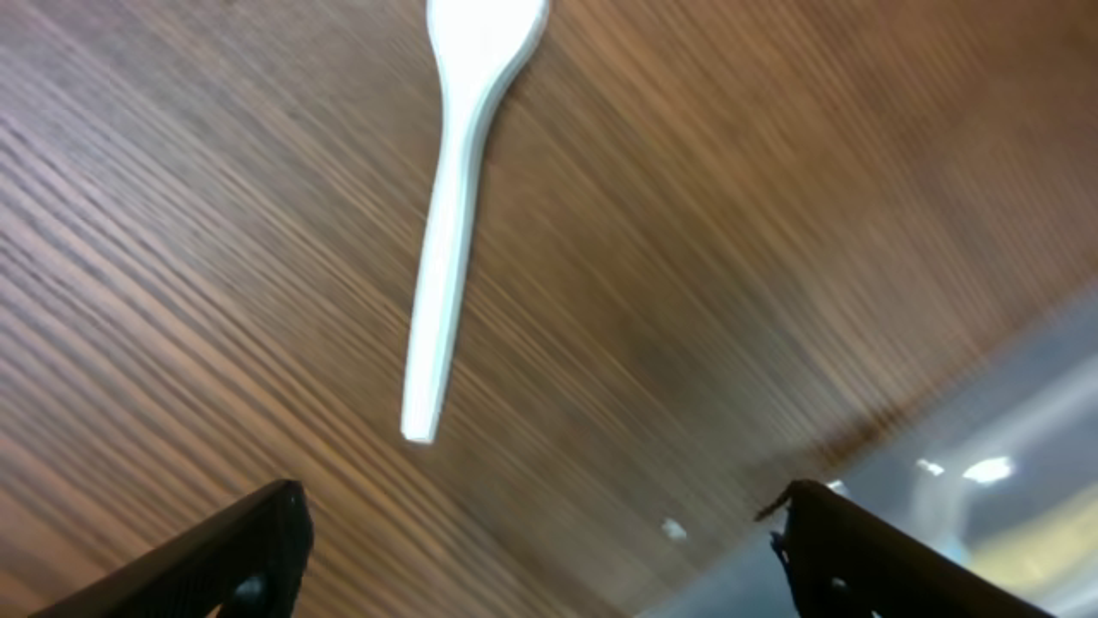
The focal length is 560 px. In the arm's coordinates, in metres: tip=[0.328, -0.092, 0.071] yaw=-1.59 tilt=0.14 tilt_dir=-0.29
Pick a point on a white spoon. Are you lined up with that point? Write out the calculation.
White spoon: at (486, 31)
Going straight down, the gripper lands at: (536, 334)
Offset right in the picture ≈ -0.014 m
Offset up in the picture ≈ 0.085 m
Picture right, in the arm's axes = (cos(yaw), sin(yaw)) = (cos(-1.59), sin(-1.59)) = (-0.019, -1.000)
Picture up, in the arm's axes = (-sin(yaw), cos(yaw)) = (1.000, -0.019)
Move = offset right × picture right + offset up × picture up = -0.014 × (-0.019, -1.000) + 0.085 × (1.000, -0.019) = (0.085, 0.012) m
Target = tip + move = (0.328, -0.092) + (0.085, 0.012) = (0.413, -0.080) m
Length of the move = √(0.085² + 0.012²) = 0.086 m
Lined up (within 0.02 m)? 0.086 ≥ 0.02, so no
